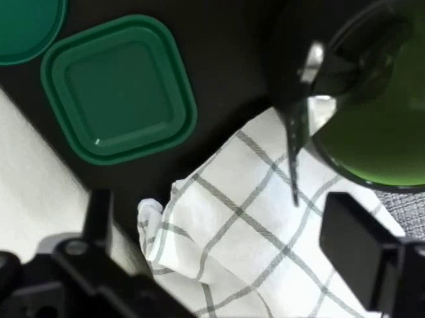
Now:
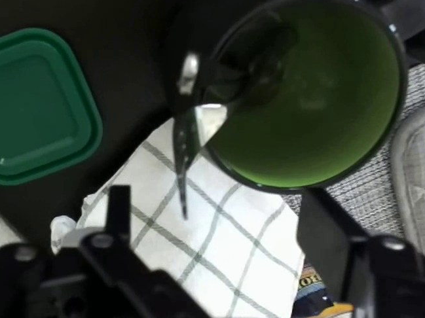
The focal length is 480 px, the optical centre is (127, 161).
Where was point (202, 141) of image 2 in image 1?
[311, 132]
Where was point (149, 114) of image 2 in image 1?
[246, 103]
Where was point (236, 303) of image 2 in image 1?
[323, 301]
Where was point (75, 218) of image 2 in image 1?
[163, 202]
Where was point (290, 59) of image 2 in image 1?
[402, 54]
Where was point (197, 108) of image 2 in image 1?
[310, 99]
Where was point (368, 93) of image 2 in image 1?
out of view
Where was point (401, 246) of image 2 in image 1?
on the gripper
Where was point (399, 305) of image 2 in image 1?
on the gripper
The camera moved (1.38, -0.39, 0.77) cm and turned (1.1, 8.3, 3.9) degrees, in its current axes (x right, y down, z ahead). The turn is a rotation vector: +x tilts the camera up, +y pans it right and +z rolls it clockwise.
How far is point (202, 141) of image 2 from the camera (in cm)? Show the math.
Same point in image 1: (311, 132)
Lens distortion: small
With the camera's turn undone = (311, 132) rotated by (-1.1, -8.3, -3.9) degrees = (233, 133)
Parallax in x = 233 - 202 = 31 px
Pixels from centre = 233 - 127 = 106 px
Depth = (focal length * move right - pixels from centre * move ahead) / parallax = (480 * 1.38 - 106 * 0.77) / 31 = (662.4 - 81.62) / 31 = 580.78 / 31 = 18.7 cm
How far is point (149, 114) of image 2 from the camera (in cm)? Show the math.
Same point in image 1: (246, 103)
Lens distortion: small
With the camera's turn undone = (246, 103) rotated by (-1.1, -8.3, -3.9) degrees = (170, 108)
Parallax in x = 170 - 149 = 21 px
Pixels from centre = 170 - 127 = 43 px
Depth = (focal length * move right - pixels from centre * move ahead) / parallax = (480 * 1.38 - 43 * 0.77) / 21 = (662.4 - 33.11) / 21 = 629.29 / 21 = 30.0 cm
